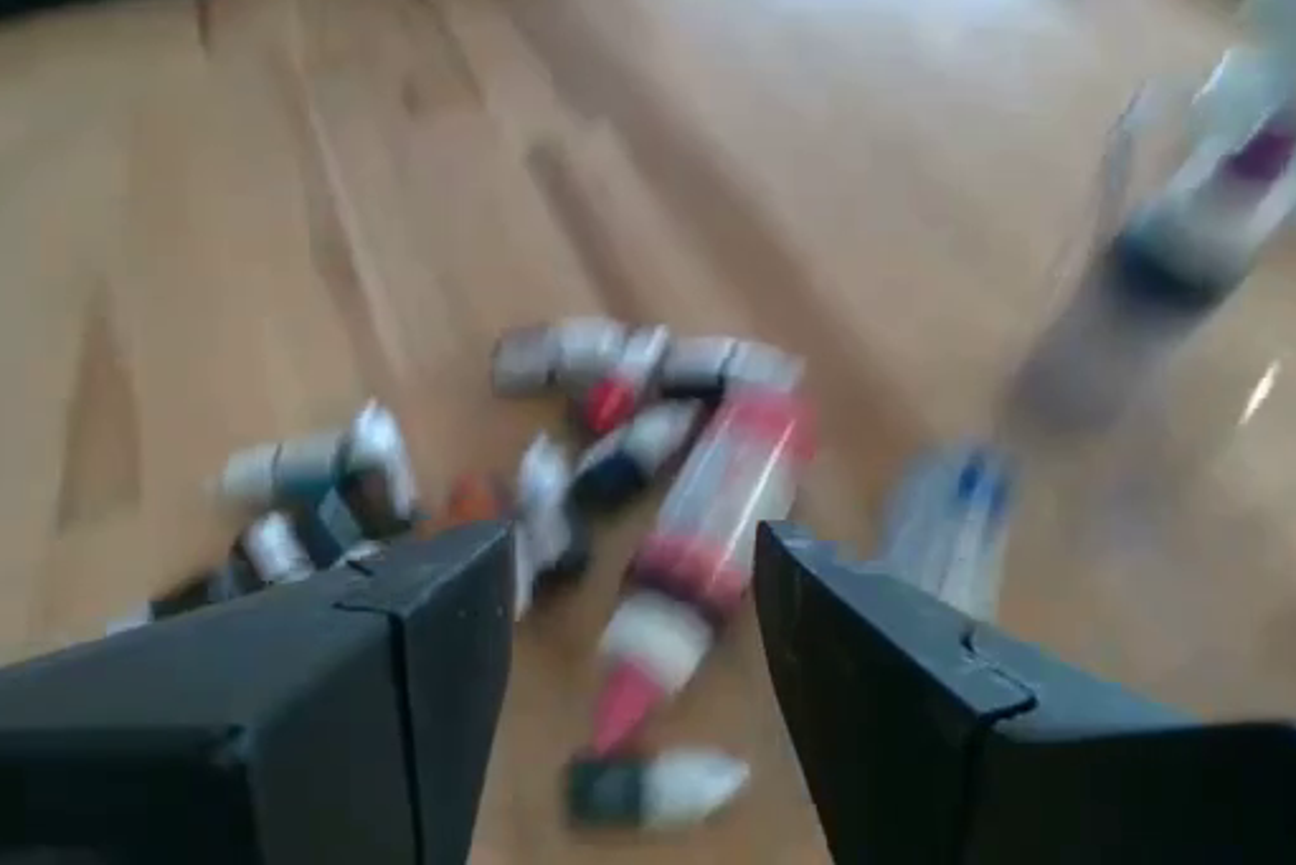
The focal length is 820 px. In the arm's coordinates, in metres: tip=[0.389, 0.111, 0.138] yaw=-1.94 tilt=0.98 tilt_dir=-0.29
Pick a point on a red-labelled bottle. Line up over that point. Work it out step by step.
Red-labelled bottle: at (751, 450)
Going straight down, the gripper lands at: (664, 773)
Gap right in the picture ≈ 0.033 m
Gap up in the picture ≈ 0.089 m
Picture right, in the arm's axes = (cos(yaw), sin(yaw)) = (cos(-1.94), sin(-1.94)) = (-0.361, -0.933)
Picture up, in the arm's axes = (-sin(yaw), cos(yaw)) = (0.933, -0.361)
Move = gap right * picture right + gap up * picture up = 0.033 * (-0.361, -0.933) + 0.089 * (0.933, -0.361) = (0.071, -0.063) m
Goal = tip + move = (0.389, 0.111) + (0.071, -0.063) = (0.460, 0.048) m
Length of the move = sqrt(0.071^2 + (-0.063)^2) = 0.095 m
Lined up already (within 0.02 m)? 0.095 >= 0.02, so no
